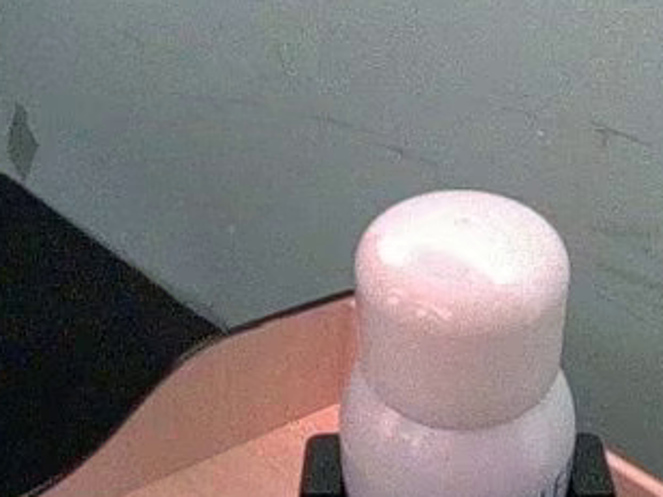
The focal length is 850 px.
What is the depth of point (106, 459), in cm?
31.4
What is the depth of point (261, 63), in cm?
51.6
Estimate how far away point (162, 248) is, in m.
0.658
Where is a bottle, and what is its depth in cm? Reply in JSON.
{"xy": [461, 394], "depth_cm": 12.3}
